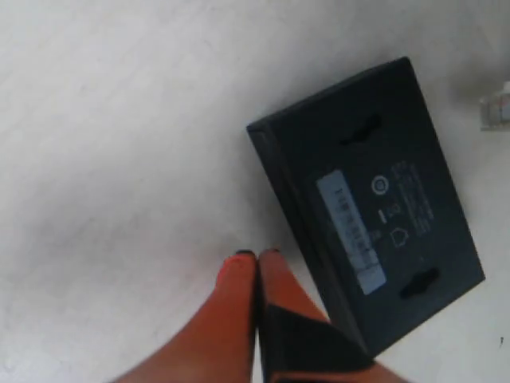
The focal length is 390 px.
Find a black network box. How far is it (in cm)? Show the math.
Position in the image: (355, 163)
Edges: (299, 245), (450, 177)
Size in pixels = √((450 - 299)² + (245 - 177)²) = 166 px
Actual size ≈ 5.6 cm
Depth = focal length · actual size / size in pixels = 390 · 5.6 / 166 = 13.2 cm
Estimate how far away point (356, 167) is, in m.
0.123
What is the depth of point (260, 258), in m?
0.109
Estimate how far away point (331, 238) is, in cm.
12.2
